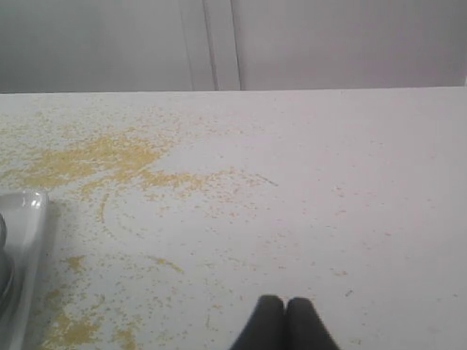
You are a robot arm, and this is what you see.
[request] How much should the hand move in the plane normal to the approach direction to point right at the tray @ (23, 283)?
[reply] 21.1 centimetres left, then 12.2 centimetres down.
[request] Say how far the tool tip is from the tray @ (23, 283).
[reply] Approx. 34.0 centimetres.
